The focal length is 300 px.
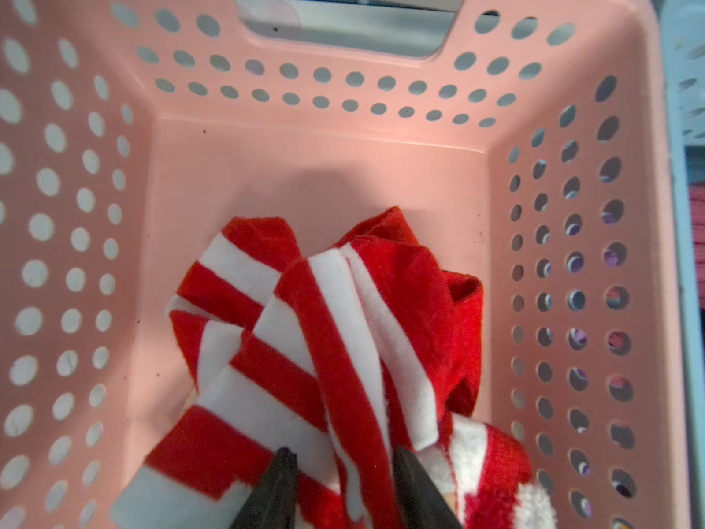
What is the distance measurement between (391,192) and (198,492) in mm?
149

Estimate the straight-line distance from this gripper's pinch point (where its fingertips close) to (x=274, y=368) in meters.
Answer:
0.035

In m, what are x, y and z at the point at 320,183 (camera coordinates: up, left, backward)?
(0.042, 0.019, -0.168)

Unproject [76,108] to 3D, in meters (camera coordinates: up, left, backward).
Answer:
(0.054, 0.102, -0.111)

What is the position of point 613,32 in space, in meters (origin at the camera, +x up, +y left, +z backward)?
(0.075, -0.091, -0.110)

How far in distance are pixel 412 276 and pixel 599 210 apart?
0.255 feet

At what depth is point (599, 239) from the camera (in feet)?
0.381

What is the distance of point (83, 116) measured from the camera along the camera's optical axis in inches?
4.48

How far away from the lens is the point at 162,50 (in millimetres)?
120

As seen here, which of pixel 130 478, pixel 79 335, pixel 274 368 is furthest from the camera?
pixel 130 478

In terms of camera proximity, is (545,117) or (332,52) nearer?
(332,52)

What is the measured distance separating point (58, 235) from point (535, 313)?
0.651 ft

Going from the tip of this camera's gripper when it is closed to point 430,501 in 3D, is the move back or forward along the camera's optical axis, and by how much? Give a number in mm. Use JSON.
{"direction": "back", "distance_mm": 25}

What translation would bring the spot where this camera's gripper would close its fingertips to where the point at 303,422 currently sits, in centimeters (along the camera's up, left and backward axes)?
(1.3, 1.2, 0.9)

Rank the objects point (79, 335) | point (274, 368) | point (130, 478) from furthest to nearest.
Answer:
point (130, 478) > point (79, 335) > point (274, 368)

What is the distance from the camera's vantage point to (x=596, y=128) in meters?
0.121

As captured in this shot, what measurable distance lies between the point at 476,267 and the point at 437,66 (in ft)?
0.326

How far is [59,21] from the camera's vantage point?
10.3 centimetres

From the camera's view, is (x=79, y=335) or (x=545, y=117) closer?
(x=79, y=335)

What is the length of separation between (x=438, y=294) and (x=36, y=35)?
0.153 m

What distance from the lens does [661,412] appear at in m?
0.092

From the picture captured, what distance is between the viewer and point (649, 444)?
0.308 feet

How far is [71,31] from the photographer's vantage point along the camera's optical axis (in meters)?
0.107

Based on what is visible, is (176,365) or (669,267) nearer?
(669,267)

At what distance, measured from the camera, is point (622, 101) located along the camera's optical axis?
0.367 ft

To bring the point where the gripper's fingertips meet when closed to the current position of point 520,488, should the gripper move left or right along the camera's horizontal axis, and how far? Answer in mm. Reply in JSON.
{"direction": "right", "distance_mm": 66}

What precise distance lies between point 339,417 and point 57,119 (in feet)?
0.438
